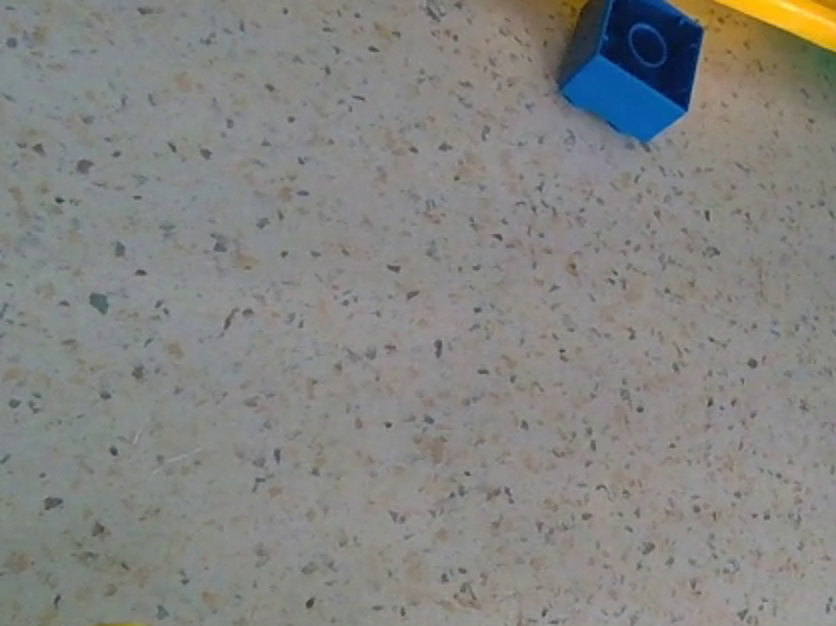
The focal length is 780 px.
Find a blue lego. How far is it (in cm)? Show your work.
Position in the image: (631, 59)
Opposite edges: (578, 26), (690, 91)
Apparent size = sqrt((690 - 578)^2 + (91 - 26)^2) = 129 px
Actual size ≈ 3.6 cm
Distance = focal length * actual size / apparent size = 780 * 3.6 / 129 = 21.8 cm
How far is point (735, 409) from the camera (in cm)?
23.4
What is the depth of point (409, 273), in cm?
18.9
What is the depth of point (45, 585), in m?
0.141
